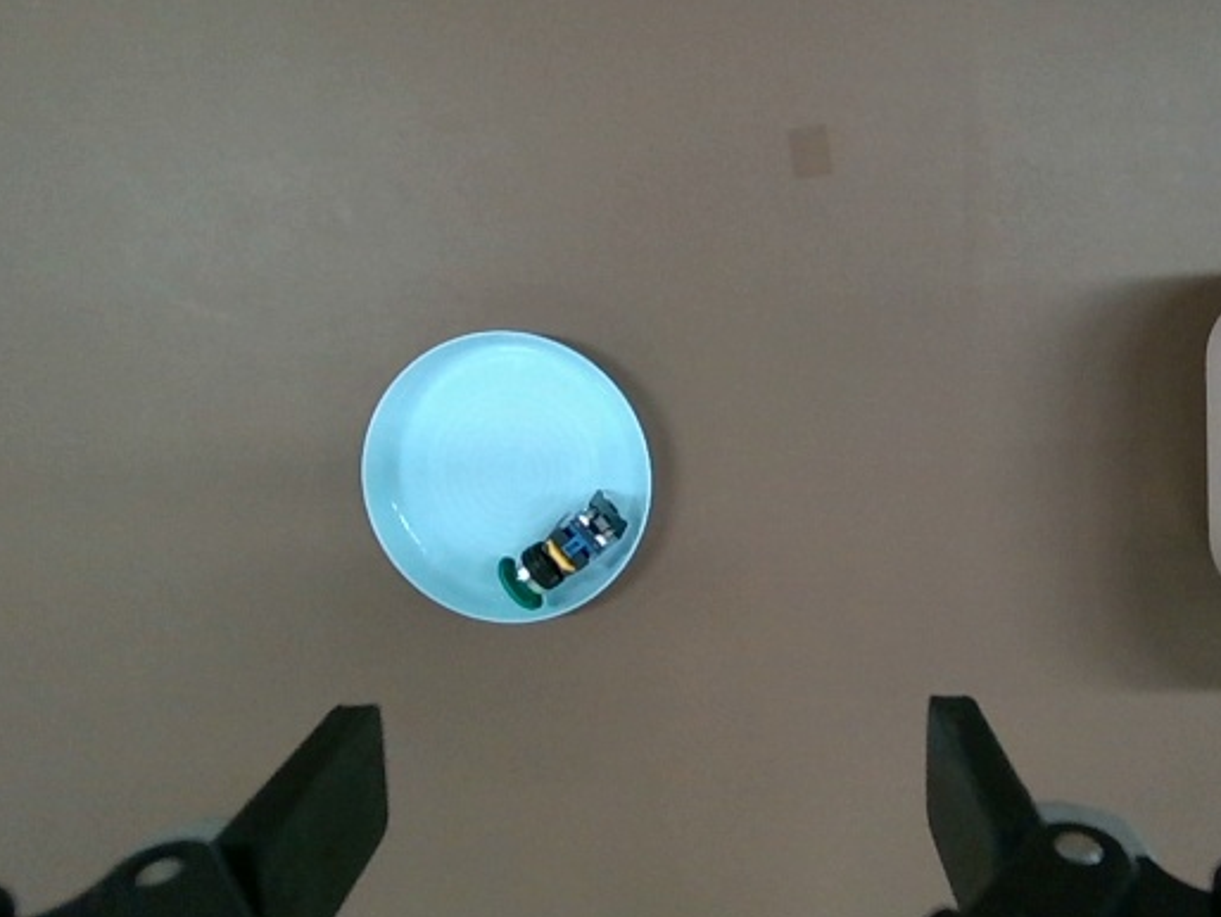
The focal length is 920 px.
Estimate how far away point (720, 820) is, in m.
0.601
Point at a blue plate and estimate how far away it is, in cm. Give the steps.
Pixel: (452, 481)
Opposite edges: (507, 331), (507, 623)
Size in pixels = 623 - 331 = 292 px
Real size ≈ 18.4 cm
Depth = focal length × real size / size in pixels = 920 × 18.4 / 292 = 58.0 cm
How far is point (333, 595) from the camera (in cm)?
60.9
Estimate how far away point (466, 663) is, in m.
0.606
